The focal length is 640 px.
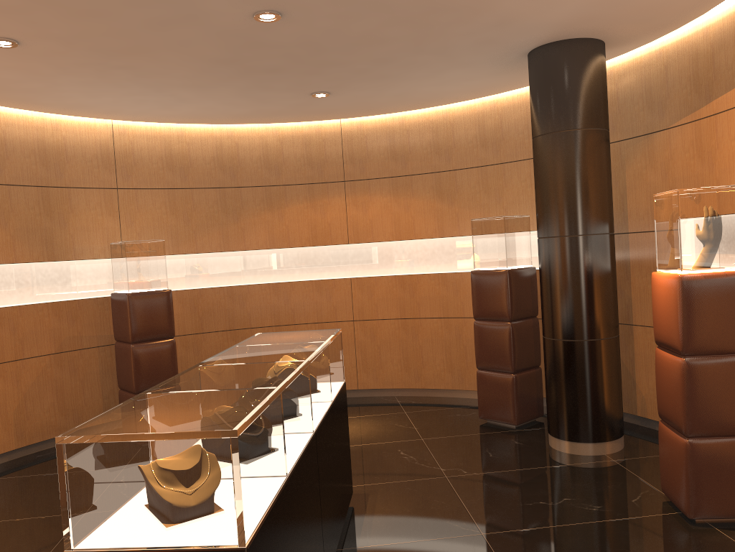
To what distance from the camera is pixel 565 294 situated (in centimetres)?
512

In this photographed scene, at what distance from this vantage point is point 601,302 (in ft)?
16.6

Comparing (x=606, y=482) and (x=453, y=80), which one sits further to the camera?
(x=453, y=80)

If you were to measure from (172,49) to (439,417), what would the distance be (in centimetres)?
423

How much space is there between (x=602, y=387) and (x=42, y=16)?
4.75m

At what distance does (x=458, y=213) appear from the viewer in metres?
7.16

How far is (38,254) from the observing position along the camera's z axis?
20.5 ft

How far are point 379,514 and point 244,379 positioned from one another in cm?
193

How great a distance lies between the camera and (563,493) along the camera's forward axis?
173 inches

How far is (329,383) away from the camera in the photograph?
383cm

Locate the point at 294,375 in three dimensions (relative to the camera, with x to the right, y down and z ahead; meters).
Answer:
(-0.33, 0.45, 2.86)

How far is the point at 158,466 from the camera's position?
2.01 meters

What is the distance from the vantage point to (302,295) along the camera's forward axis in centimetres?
763

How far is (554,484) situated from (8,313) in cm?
507

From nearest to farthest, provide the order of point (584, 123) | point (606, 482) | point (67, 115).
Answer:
1. point (606, 482)
2. point (584, 123)
3. point (67, 115)

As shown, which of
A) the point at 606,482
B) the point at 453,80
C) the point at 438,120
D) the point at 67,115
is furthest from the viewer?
the point at 438,120

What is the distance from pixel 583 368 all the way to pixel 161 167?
16.2 feet

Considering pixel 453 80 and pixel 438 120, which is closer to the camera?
pixel 453 80

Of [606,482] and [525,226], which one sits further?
[525,226]

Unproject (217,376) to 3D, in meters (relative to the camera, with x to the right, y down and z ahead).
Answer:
(-0.69, 0.46, 2.93)

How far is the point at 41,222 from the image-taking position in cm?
629

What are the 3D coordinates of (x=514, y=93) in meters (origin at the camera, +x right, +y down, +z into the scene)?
(1.54, -1.91, 6.67)

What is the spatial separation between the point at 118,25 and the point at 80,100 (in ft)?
6.70
